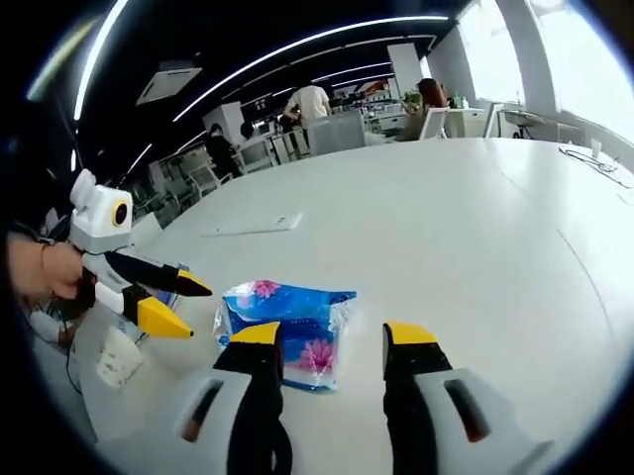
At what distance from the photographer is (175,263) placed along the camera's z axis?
0.41m

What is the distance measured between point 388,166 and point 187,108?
5829 mm

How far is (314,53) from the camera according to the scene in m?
3.85

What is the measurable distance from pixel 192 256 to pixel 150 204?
5521 mm

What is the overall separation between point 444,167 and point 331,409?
1.739 ft

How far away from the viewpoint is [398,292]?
204 millimetres

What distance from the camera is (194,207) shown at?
0.87 meters

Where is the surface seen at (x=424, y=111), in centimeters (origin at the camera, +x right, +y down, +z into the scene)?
(76.7, -94.7, 134.0)

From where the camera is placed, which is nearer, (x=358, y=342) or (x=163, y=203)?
(x=358, y=342)

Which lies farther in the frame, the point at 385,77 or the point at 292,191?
the point at 385,77

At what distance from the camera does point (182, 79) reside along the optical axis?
210.1 cm

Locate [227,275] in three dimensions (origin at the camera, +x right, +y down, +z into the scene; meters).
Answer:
(-0.167, 0.075, 0.313)

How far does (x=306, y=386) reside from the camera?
0.14 metres

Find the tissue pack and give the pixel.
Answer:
[286,332]

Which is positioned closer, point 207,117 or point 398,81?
point 398,81

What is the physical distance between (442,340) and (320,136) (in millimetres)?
1616

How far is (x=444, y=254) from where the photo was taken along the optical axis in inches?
8.88

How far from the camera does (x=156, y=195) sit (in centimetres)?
399.9
